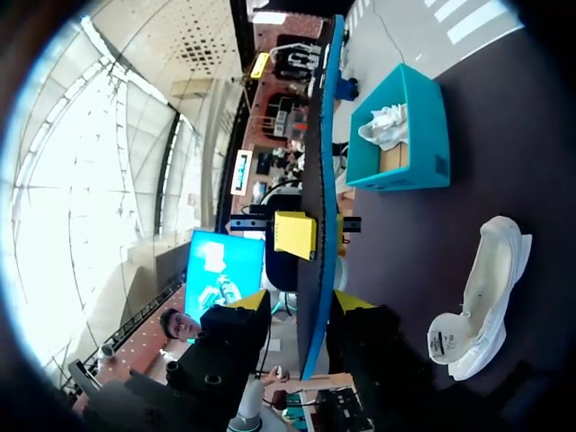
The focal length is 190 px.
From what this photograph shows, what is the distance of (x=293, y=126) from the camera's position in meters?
4.906

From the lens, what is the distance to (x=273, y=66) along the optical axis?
14.346ft

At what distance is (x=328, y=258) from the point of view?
0.072 meters

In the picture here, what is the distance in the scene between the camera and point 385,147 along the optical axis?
58.6 cm

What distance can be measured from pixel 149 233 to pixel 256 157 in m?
4.463

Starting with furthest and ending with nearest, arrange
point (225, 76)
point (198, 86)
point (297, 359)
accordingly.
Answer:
point (225, 76)
point (198, 86)
point (297, 359)

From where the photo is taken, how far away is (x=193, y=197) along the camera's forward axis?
5.730m

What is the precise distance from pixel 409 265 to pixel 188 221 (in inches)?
264.66

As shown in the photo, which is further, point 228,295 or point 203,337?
point 228,295

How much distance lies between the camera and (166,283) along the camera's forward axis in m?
4.641

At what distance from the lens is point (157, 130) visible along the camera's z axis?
3955 mm

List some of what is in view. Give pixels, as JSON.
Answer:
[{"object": "shoe", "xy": [481, 298]}]

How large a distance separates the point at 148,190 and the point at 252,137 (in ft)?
13.331

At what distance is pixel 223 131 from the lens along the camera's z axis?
19.880 ft

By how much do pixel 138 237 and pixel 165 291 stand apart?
6.149 feet

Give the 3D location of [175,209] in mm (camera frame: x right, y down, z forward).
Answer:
(-4116, -403, 5241)

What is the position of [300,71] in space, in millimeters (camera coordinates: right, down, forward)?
(-12, -4567, 4452)

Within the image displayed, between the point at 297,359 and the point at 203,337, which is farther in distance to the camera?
the point at 297,359
